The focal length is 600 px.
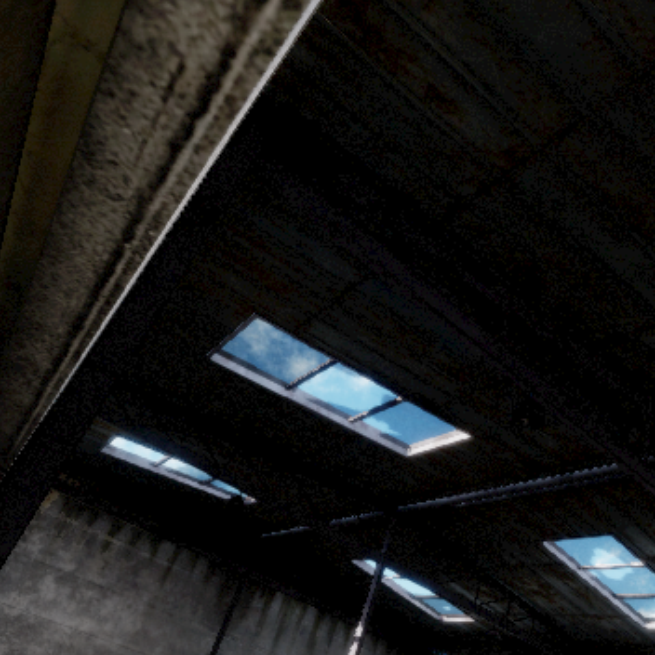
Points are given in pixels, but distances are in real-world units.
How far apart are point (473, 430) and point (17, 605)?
47.1ft

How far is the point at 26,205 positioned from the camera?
1104 mm

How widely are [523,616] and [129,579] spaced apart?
40.3 ft

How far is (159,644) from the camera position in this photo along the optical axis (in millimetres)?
17967

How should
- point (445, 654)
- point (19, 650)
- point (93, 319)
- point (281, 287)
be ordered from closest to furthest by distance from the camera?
1. point (93, 319)
2. point (281, 287)
3. point (19, 650)
4. point (445, 654)

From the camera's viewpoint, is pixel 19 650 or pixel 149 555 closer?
pixel 19 650

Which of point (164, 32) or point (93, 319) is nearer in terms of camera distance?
point (164, 32)

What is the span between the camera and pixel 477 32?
478cm

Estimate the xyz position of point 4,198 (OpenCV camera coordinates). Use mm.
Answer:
(-511, -194, 1058)

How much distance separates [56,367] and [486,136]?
4.66 metres

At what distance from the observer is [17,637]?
16363mm

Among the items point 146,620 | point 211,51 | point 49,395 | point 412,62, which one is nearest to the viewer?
point 211,51

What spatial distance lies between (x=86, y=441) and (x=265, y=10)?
56.2 feet

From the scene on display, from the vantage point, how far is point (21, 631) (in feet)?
54.0

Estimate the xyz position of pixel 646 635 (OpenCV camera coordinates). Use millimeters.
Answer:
(8502, 8202, 14045)

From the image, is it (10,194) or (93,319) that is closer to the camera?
(10,194)

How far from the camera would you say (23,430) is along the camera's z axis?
2316mm

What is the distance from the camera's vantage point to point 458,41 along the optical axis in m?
4.88

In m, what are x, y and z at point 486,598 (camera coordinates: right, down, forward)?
(4.85, 8.27, 16.69)

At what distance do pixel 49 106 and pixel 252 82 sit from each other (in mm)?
305

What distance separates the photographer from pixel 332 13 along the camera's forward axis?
5.02 metres

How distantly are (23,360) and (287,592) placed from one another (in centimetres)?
2102

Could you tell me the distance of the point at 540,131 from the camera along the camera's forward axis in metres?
5.25
